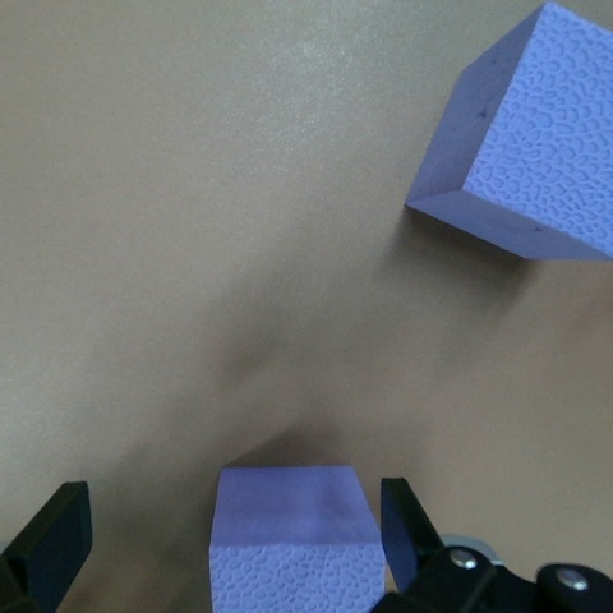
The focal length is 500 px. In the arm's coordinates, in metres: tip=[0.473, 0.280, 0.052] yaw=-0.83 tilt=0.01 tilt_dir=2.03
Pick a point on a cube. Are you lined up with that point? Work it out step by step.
Cube: pixel (295, 545)
Where the gripper would land: (244, 427)
Gap right in the picture ≈ 0.019 m
Gap up in the picture ≈ -0.022 m
Picture right, in the arm's axes = (cos(yaw), sin(yaw)) = (cos(-0.83), sin(-0.83)) = (0.675, -0.738)
Picture up, in the arm's axes = (-sin(yaw), cos(yaw)) = (0.738, 0.675)
Move = gap right * picture right + gap up * picture up = 0.019 * (0.675, -0.738) + (-0.022) * (0.738, 0.675) = (-0.003, -0.029) m
Target = tip + move = (0.473, 0.280) + (-0.003, -0.029) = (0.470, 0.251) m
Distance to move = sqrt((-0.003)^2 + (-0.029)^2) = 0.029 m
Lined up (within 0.02 m)? 0.029 >= 0.02, so no
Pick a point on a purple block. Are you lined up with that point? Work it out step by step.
Purple block: pixel (548, 162)
Where the gripper would land: (244, 427)
Gap right in the picture ≈ 0.099 m
Gap up in the picture ≈ 0.103 m
Picture right, in the arm's axes = (cos(yaw), sin(yaw)) = (cos(-0.83), sin(-0.83)) = (0.675, -0.738)
Picture up, in the arm's axes = (-sin(yaw), cos(yaw)) = (0.738, 0.675)
Move = gap right * picture right + gap up * picture up = 0.099 * (0.675, -0.738) + 0.103 * (0.738, 0.675) = (0.143, -0.004) m
Target = tip + move = (0.473, 0.280) + (0.143, -0.004) = (0.616, 0.276) m
Distance to move = sqrt(0.143^2 + (-0.004)^2) = 0.143 m
Lined up (within 0.02 m)? 0.143 >= 0.02, so no
